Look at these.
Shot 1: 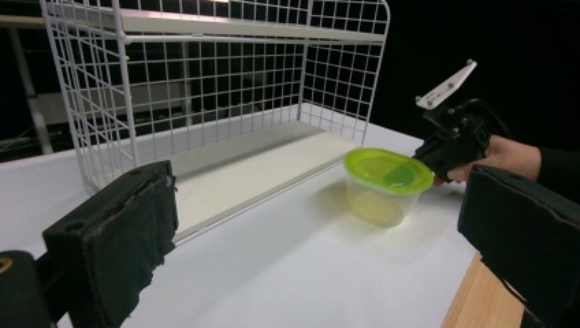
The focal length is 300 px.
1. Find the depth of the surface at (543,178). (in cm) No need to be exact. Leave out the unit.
35
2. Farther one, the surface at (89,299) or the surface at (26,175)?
surface at (26,175)
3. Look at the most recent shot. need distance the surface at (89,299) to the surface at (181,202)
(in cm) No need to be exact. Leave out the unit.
29
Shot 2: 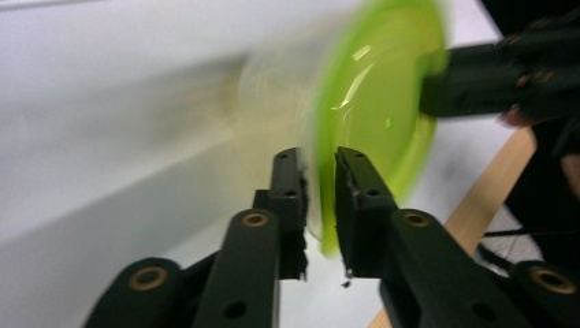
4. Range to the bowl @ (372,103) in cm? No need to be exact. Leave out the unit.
13
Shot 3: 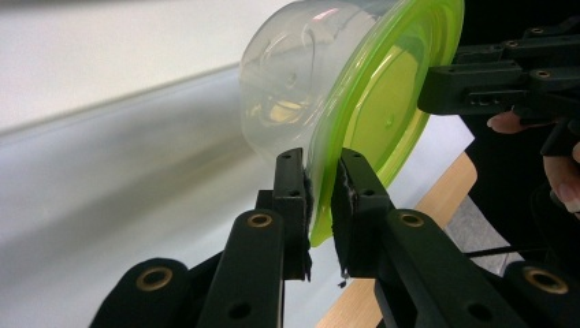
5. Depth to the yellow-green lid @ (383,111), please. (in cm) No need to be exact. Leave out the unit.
15
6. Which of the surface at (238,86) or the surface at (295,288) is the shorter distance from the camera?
surface at (295,288)
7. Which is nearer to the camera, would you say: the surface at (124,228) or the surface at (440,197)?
surface at (124,228)
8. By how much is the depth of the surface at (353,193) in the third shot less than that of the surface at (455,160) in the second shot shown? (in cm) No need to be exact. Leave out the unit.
18
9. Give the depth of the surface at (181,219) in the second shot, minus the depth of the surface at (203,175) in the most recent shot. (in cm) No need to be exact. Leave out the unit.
-10
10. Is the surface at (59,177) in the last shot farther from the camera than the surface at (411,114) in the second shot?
Yes.
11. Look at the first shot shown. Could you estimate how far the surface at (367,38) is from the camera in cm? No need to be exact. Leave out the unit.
42
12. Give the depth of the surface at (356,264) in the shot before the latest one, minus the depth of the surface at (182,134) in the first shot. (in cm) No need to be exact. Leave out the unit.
-42
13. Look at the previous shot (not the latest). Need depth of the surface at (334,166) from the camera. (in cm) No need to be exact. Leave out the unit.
10
